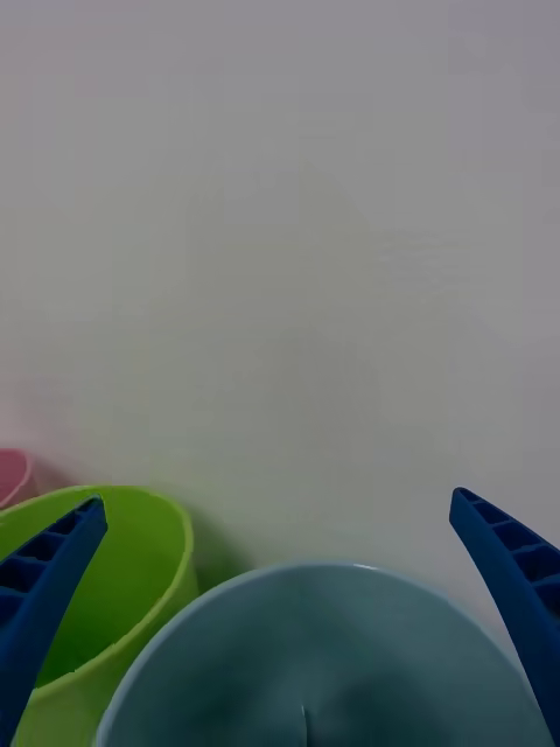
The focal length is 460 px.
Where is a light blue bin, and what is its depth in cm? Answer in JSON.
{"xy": [292, 655], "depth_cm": 24.3}
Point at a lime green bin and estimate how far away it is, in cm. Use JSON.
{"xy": [145, 566], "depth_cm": 33.8}
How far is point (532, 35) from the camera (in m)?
0.160
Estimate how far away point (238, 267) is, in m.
0.245
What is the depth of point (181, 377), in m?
0.293
